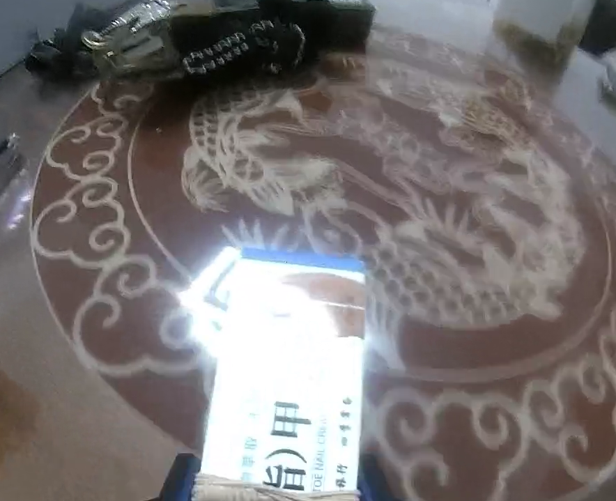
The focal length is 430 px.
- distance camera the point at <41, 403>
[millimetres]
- ~120 mm
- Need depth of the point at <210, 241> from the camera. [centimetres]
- ~16 cm
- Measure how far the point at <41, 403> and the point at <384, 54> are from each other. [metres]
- ~0.28 m
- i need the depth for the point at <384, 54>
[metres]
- ~0.27 m
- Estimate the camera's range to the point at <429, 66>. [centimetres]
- ~27 cm
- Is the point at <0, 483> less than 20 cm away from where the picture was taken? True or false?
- true
